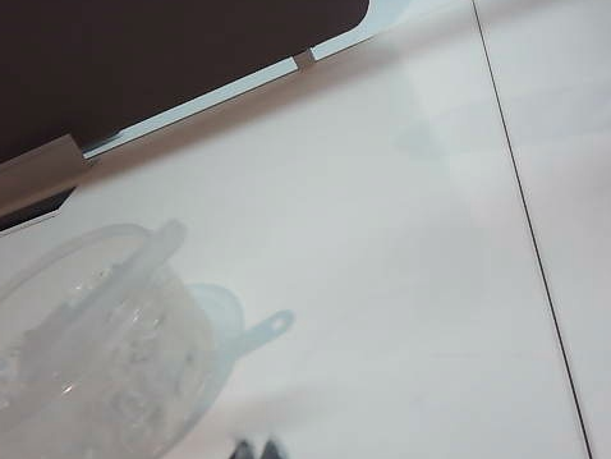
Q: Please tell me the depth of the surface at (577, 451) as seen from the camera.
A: I'd say 8.2in.
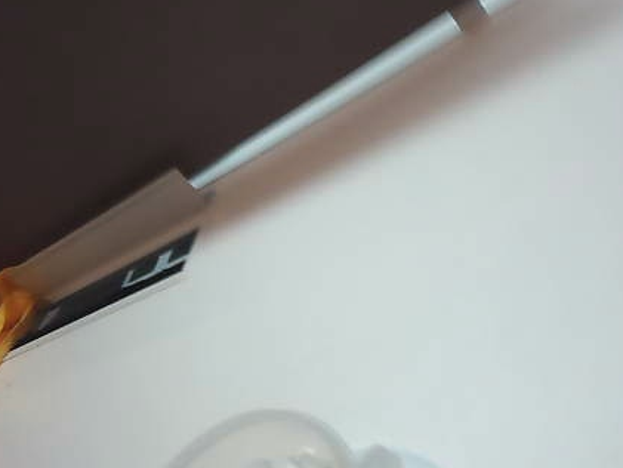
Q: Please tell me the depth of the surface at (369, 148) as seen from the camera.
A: I'd say 22.1in.
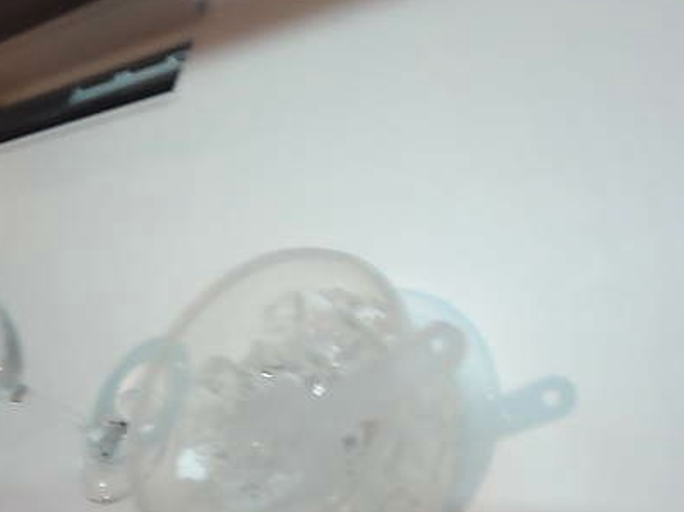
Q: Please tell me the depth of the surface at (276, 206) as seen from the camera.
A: I'd say 21.1in.
